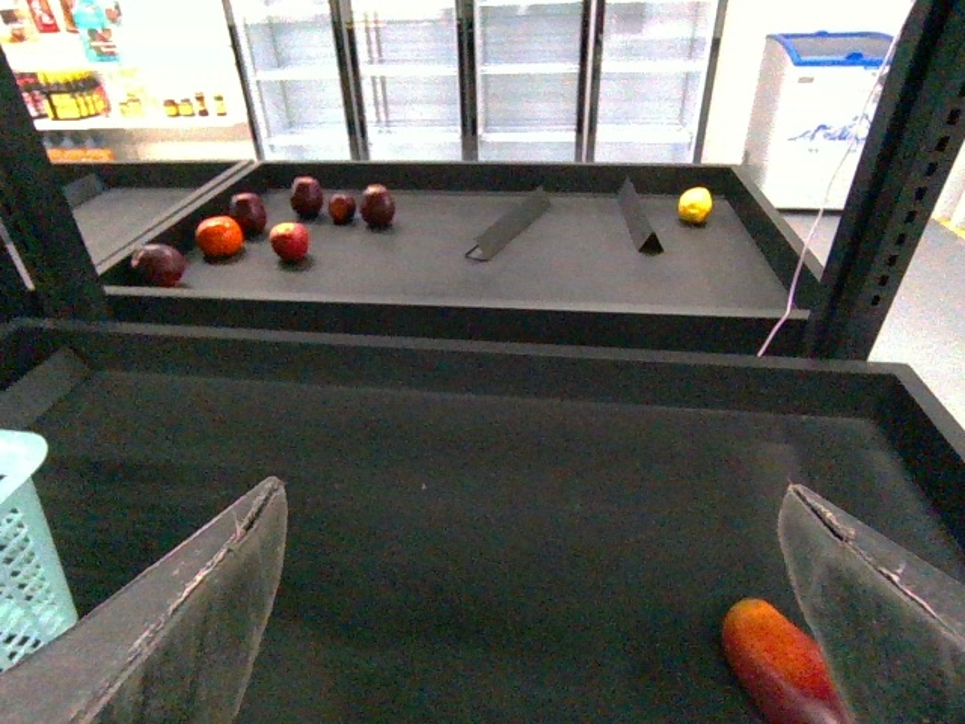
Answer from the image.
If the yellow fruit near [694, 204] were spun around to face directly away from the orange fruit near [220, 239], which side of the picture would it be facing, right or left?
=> right
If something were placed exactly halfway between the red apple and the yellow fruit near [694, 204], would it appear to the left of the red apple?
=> no
